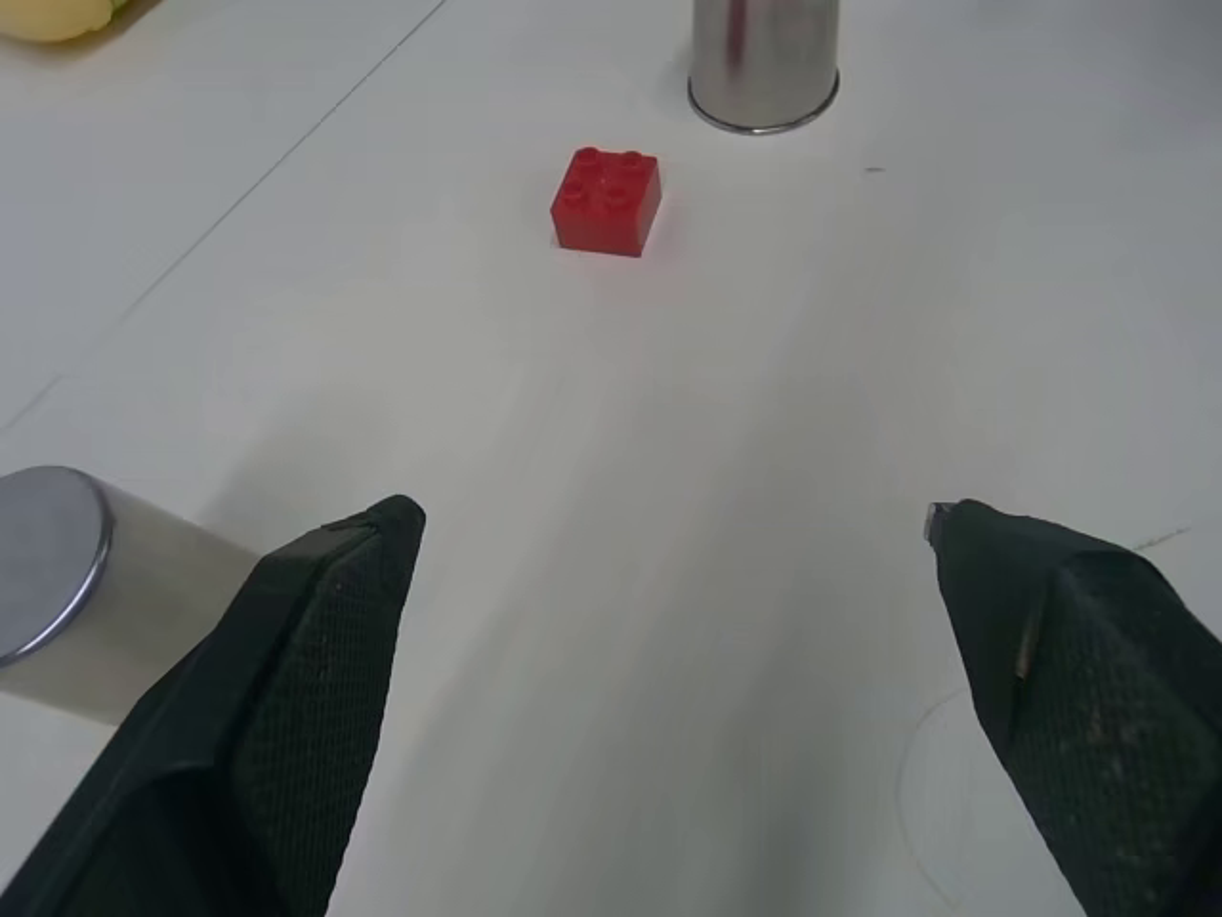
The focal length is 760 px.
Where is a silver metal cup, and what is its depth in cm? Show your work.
Pixel: (766, 75)
Endpoints: (692, 66), (837, 66)
Apparent span = 837 - 692 = 145 px
Physical span ≈ 5.5 cm
Distance from the camera = focal length · physical span / apparent span = 760 · 5.5 / 145 = 28.8 cm
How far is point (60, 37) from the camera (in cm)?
38.9
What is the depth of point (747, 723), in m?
0.189
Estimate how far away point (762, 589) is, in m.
0.205
